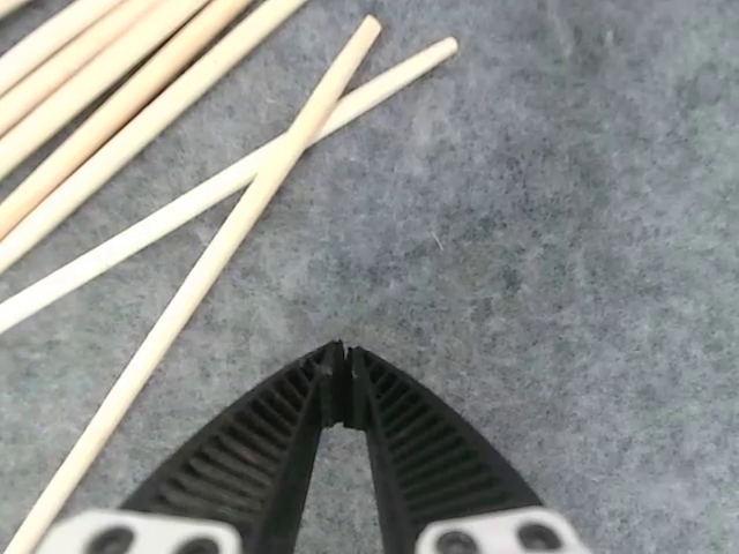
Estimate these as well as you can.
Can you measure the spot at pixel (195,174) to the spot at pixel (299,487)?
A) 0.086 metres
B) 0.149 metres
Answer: A) 0.086 metres
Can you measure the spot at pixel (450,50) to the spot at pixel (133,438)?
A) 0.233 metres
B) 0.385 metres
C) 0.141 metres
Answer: C) 0.141 metres
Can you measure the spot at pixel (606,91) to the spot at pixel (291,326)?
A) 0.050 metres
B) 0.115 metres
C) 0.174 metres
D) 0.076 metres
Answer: B) 0.115 metres
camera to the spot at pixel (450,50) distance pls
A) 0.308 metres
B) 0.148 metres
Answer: B) 0.148 metres
